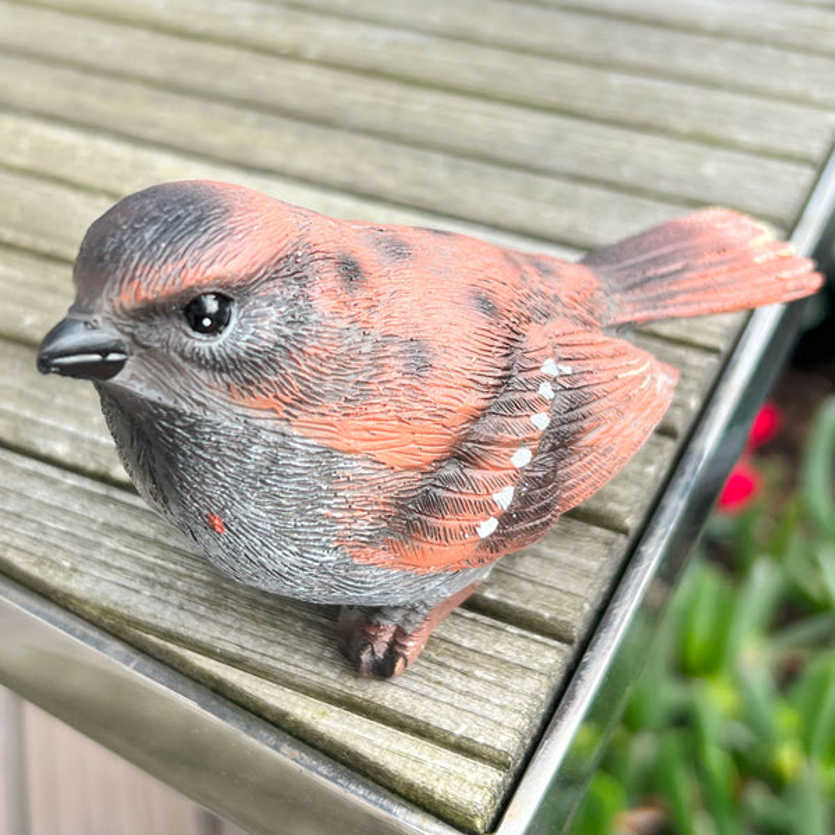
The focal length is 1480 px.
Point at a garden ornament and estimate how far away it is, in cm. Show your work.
Location: (377, 387)
Endpoints: (43, 370), (817, 287)
Apparent size = √((817 − 43)² + (370 − 287)²) = 778 px
Physical size ≈ 13.5 cm
Distance from the camera = focal length × physical size ÷ apparent size = 1480 × 13.5 ÷ 778 = 25.7 cm
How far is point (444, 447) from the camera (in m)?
0.26
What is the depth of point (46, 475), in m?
0.34
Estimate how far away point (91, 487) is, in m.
0.33
